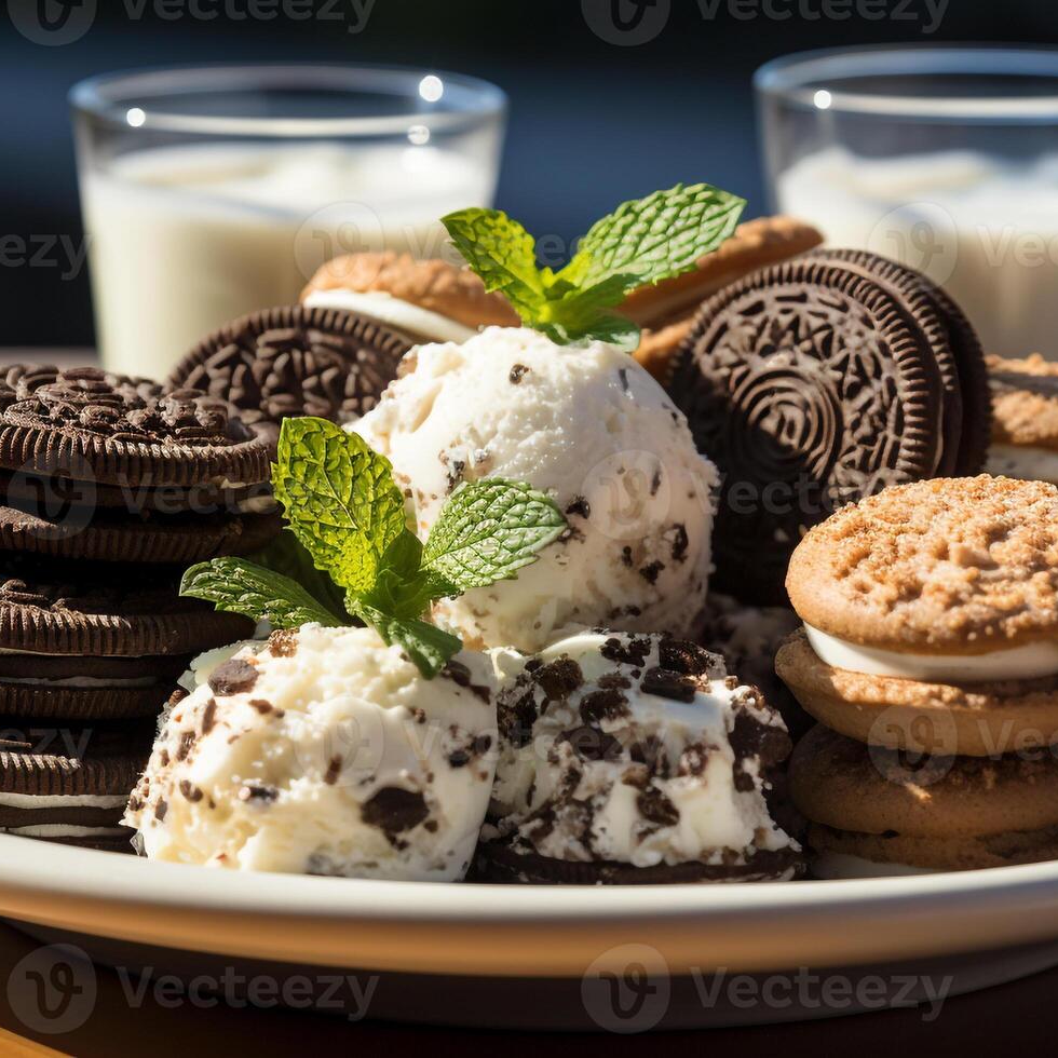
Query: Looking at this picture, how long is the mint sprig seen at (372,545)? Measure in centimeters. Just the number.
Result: 4.3
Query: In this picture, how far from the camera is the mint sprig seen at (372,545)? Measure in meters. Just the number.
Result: 0.303
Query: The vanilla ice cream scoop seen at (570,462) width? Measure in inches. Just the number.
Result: 1.9
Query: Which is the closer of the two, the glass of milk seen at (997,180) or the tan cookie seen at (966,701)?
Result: tan cookie
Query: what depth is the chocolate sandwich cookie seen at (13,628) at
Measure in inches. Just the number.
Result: 11.9
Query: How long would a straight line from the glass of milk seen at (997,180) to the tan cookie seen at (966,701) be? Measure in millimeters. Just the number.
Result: 172
